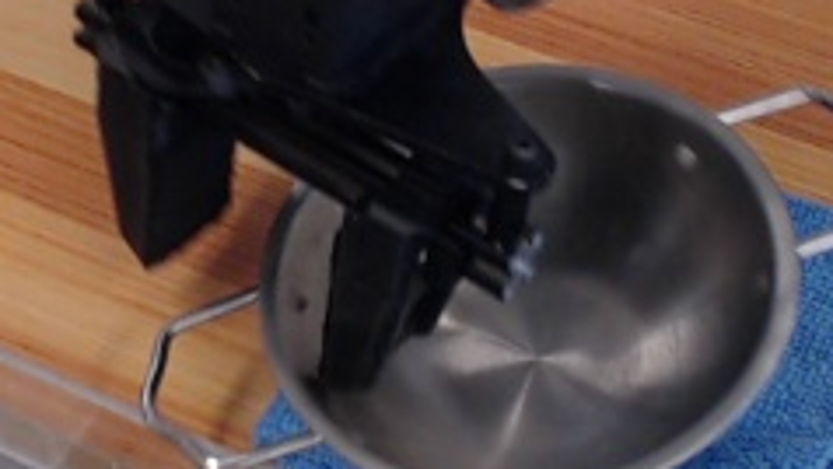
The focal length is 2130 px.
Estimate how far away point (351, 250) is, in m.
0.374
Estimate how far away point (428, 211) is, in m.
0.365
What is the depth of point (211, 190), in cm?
42.9
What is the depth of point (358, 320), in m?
0.383
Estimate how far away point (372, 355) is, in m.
0.387
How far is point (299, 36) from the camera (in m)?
0.361
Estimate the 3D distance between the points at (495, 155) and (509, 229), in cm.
1.6
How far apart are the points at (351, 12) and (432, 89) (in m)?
0.023
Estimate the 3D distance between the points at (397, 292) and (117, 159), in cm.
6.6
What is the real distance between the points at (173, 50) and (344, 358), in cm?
6.5
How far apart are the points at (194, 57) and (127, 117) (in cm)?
1.7
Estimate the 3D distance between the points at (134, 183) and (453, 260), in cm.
6.9
